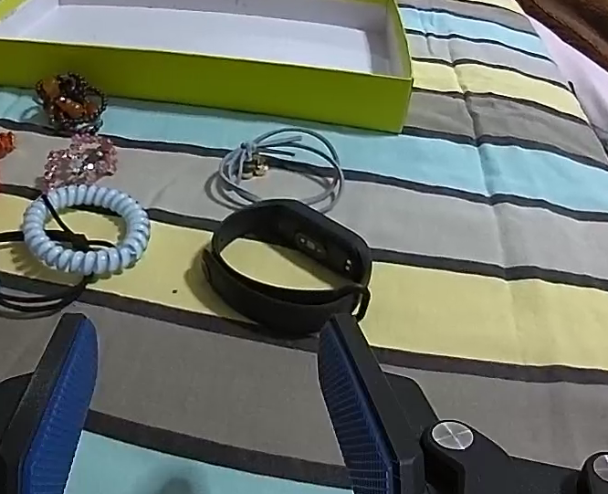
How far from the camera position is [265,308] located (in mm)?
202

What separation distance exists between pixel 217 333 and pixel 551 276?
15.1 centimetres

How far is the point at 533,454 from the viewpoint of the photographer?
17.7 centimetres

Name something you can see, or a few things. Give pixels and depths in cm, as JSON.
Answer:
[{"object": "jewelry", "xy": [85, 230], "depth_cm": 22.8}, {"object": "green tray", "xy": [181, 73], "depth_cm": 29.2}]

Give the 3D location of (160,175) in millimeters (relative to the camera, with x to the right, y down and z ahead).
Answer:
(-69, -34, 262)

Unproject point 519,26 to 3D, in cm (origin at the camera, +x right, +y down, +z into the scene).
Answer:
(21.1, -19.9, 47.4)

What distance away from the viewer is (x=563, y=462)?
0.175 meters

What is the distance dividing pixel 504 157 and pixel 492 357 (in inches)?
5.52

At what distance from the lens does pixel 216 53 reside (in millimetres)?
358

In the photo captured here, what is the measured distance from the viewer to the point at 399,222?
0.258 m

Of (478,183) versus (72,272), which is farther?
(478,183)

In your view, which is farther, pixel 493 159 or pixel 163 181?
pixel 493 159

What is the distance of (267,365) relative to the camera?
0.632ft

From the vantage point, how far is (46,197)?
0.720 feet

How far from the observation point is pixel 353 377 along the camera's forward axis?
101 mm

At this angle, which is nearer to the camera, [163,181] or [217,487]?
[217,487]

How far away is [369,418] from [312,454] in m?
0.087

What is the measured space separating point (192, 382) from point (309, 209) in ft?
0.288
